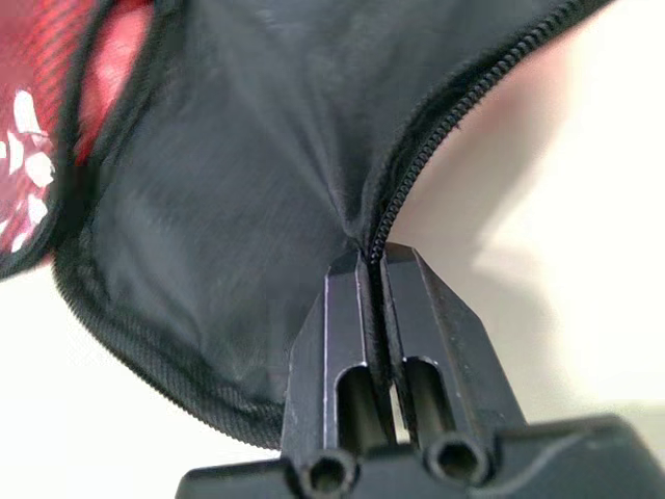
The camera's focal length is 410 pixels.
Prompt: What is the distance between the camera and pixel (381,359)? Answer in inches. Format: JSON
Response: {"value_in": 2.8}

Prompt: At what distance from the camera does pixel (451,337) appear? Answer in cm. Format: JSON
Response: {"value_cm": 6.5}

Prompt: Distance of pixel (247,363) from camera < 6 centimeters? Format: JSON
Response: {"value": false}

